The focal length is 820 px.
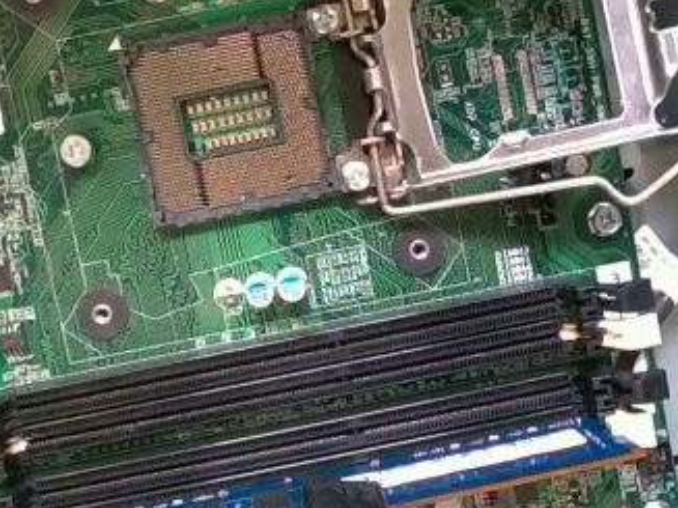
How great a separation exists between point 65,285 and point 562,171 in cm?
11.7

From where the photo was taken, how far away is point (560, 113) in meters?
0.19

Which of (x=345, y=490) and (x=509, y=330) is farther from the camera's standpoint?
(x=509, y=330)

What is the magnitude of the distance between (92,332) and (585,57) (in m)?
0.13

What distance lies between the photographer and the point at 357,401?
189mm

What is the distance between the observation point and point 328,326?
18.9 centimetres

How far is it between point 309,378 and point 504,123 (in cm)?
7.4

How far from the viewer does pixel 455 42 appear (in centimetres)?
19.0

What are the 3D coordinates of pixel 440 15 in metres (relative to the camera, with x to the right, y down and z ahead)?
(0.023, -0.055, 0.189)

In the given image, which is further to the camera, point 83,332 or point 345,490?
point 83,332

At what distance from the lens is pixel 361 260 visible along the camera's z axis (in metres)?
0.19

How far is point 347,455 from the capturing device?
7.40 inches

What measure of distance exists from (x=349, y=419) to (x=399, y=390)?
13mm

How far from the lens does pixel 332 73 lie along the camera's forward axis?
187 millimetres

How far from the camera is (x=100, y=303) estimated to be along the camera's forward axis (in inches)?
7.39

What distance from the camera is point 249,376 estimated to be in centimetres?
18.6

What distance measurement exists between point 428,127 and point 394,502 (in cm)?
8.0

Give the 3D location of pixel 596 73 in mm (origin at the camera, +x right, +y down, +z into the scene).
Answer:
(59, -41, 191)

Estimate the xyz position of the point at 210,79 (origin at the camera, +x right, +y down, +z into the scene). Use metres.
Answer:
(-0.029, -0.040, 0.185)

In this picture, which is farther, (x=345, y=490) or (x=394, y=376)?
(x=394, y=376)

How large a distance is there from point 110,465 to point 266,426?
37 millimetres
